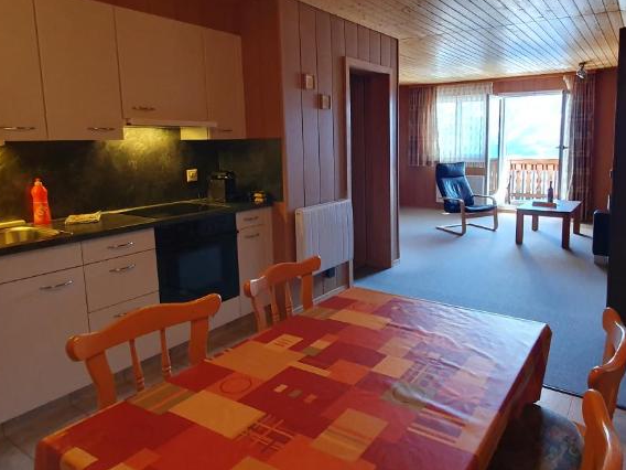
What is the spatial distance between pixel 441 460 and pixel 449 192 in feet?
19.1

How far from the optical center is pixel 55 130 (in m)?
2.50

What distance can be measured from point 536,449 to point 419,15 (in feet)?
10.8

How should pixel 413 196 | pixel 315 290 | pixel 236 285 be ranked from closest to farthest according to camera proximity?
pixel 236 285 → pixel 315 290 → pixel 413 196

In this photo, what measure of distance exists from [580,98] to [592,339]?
4937 mm

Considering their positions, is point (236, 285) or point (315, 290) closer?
point (236, 285)

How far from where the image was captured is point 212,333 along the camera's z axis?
323 cm

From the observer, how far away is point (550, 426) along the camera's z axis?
53.2 inches

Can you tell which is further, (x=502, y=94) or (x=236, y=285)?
(x=502, y=94)

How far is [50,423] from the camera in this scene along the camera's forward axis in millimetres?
2491

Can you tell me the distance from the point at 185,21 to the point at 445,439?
315 centimetres

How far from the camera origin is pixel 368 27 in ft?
12.8

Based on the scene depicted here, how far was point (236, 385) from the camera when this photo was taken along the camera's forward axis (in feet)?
4.09

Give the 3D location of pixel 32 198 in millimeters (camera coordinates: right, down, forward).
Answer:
(-1529, -227, 2734)

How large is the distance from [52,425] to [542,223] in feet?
21.1

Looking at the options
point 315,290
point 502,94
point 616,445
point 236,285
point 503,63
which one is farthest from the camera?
point 502,94

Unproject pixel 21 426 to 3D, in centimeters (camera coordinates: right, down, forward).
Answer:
(-138, 92, 247)

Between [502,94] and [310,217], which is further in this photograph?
[502,94]

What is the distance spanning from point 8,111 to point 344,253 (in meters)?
2.52

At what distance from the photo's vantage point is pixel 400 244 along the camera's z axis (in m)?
5.70

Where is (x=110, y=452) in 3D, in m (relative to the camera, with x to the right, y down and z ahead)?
(-0.40, 0.44, 1.01)

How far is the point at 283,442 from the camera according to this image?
1.01 m

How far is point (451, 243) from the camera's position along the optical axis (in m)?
5.59
